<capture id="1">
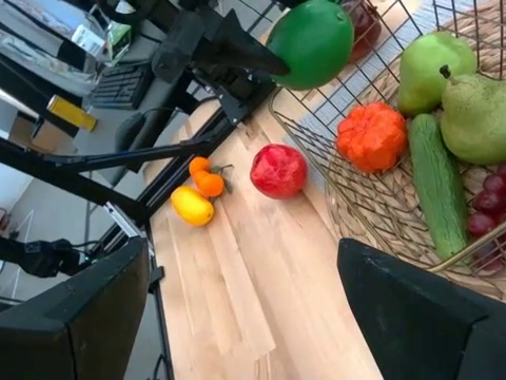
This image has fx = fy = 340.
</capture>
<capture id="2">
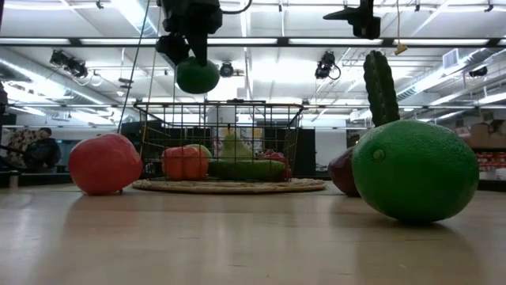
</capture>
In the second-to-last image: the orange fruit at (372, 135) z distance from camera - 39.4 cm.
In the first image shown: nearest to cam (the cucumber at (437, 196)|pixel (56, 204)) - The cucumber at (437, 196).
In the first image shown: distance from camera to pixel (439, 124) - 37.4 cm.
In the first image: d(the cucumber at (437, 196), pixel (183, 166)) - 51.8 cm.
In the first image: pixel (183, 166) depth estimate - 74.0 cm.
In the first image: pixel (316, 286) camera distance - 43.8 cm.
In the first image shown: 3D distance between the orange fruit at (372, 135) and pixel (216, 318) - 34.4 cm.
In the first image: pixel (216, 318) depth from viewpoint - 52.1 cm.
